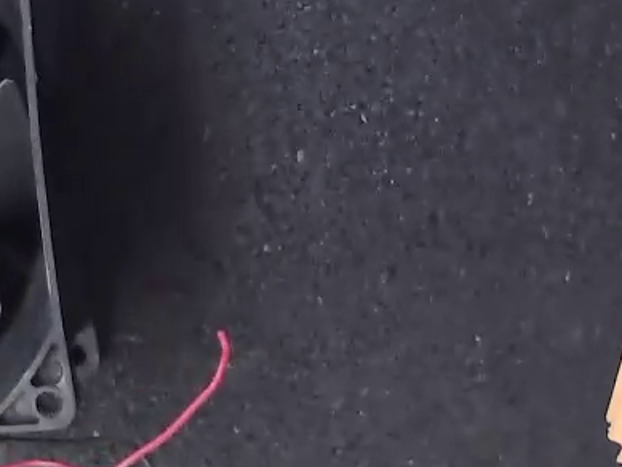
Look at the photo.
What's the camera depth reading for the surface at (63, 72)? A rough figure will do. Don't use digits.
Seventeen centimetres
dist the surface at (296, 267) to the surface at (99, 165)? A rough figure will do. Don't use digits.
Four centimetres
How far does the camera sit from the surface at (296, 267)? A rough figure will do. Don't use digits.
Seventeen centimetres
